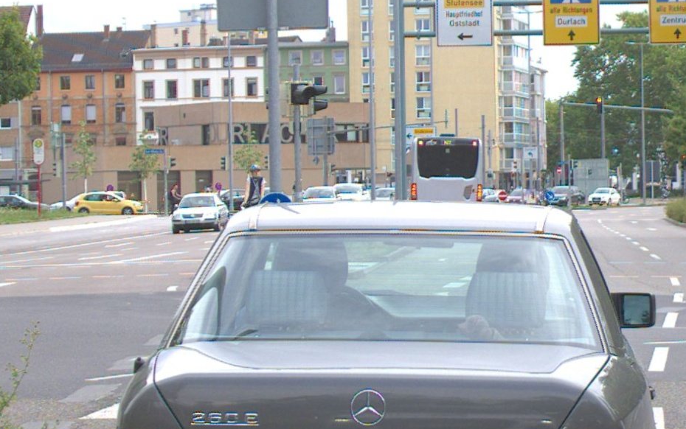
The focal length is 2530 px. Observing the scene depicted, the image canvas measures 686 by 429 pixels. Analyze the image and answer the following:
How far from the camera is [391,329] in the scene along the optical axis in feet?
29.5

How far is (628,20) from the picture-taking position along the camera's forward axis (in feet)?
253

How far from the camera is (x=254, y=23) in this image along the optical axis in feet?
131

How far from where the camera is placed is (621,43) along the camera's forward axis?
77010 mm

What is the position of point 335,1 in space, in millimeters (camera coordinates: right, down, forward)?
(-123, -3320, 39696)

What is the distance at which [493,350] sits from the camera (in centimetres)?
728

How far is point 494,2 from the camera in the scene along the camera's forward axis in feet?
253

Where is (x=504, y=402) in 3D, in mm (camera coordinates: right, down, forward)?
(430, 502, 6752)

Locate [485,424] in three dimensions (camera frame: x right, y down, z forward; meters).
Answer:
(0.38, 0.56, 6.79)

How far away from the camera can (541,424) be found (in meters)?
6.76

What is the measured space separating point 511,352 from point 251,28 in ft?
106

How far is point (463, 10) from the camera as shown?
254ft

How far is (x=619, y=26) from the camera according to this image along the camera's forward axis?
253 feet

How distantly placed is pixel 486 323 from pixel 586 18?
230ft
